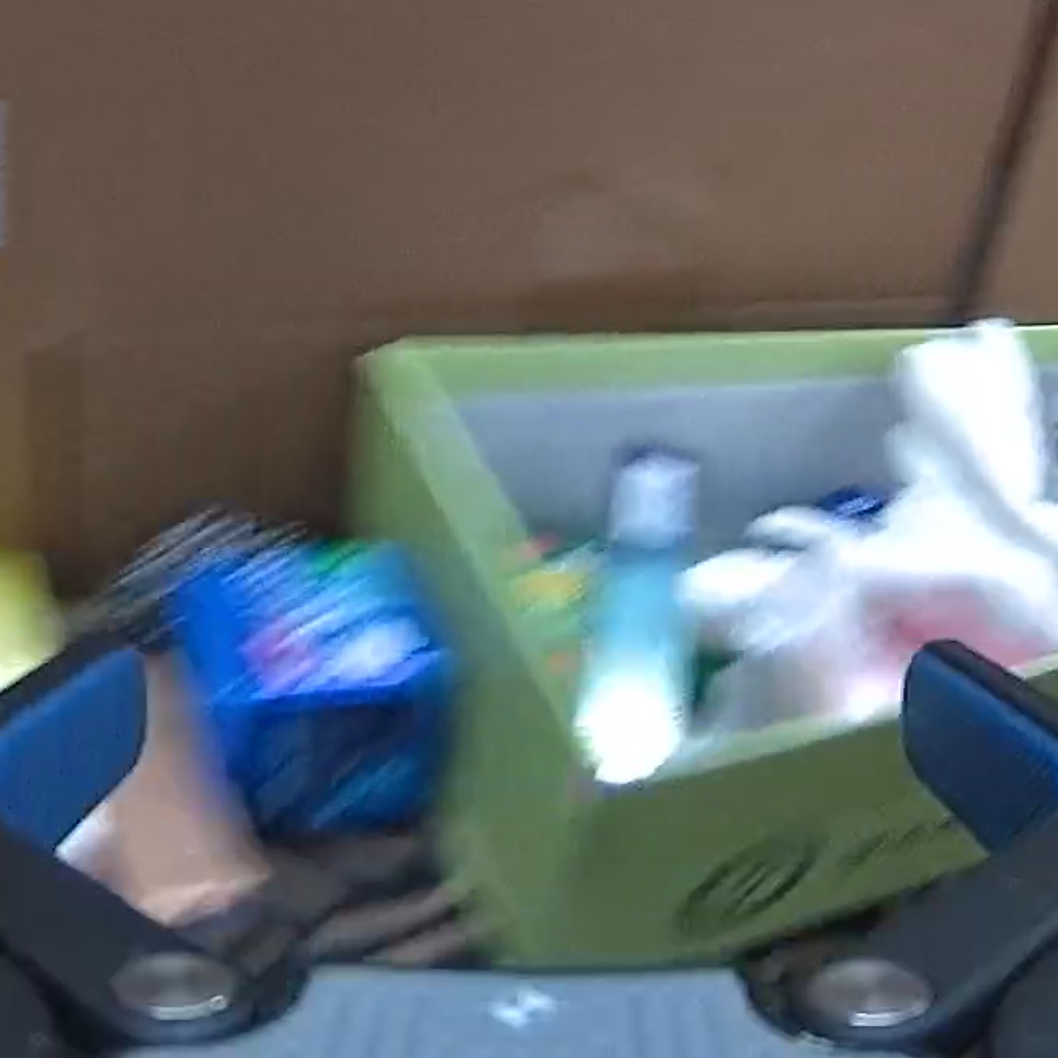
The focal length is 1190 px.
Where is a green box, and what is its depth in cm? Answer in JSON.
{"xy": [837, 856], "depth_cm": 25.6}
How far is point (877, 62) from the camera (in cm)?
37.2
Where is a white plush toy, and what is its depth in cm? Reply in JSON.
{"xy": [932, 537], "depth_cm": 32.2}
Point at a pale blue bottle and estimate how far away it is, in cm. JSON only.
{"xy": [638, 617], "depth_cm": 29.6}
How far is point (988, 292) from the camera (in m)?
0.446
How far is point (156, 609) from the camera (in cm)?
31.9
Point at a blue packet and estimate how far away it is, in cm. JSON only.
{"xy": [327, 681], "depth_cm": 25.9}
